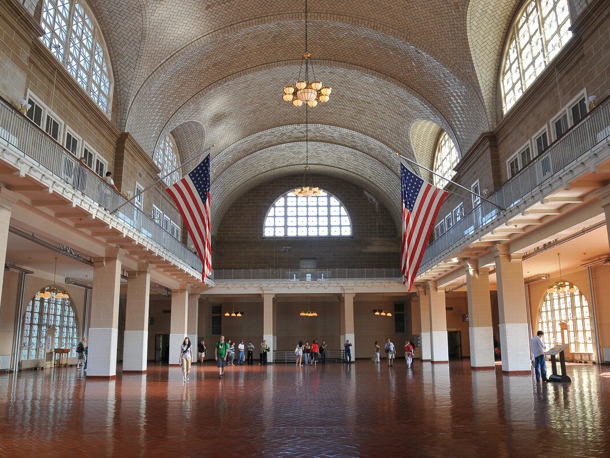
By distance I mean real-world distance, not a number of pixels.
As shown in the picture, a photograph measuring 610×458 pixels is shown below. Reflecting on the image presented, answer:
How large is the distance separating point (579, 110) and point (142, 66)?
15367 millimetres

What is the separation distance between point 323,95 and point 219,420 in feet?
44.1

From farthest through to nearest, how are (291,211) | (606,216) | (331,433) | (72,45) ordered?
(291,211) > (72,45) > (606,216) > (331,433)

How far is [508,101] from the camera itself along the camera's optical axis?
19.5 m

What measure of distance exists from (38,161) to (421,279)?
2255 cm

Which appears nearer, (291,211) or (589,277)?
(589,277)

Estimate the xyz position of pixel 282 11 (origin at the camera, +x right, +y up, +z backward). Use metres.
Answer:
(-0.90, 8.75, -20.88)

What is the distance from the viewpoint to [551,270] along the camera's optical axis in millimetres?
27602

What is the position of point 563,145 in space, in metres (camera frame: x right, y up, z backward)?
(6.50, 2.11, -13.02)

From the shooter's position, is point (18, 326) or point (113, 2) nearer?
point (113, 2)

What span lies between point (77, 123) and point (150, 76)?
4.54 metres

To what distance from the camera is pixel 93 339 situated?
18294mm

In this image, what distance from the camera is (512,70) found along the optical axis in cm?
1913

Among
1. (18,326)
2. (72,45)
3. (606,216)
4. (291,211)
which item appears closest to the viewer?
(606,216)

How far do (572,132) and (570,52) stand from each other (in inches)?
134

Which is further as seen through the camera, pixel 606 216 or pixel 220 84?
pixel 220 84

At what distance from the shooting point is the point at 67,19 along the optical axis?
16592 millimetres

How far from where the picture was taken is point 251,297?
3879 cm

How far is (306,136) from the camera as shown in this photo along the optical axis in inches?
1347

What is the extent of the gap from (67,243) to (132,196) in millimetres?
5310

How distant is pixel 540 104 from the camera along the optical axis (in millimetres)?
16831

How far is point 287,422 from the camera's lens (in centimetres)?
807

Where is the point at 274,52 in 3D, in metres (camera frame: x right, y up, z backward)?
(-1.41, 8.17, -24.02)
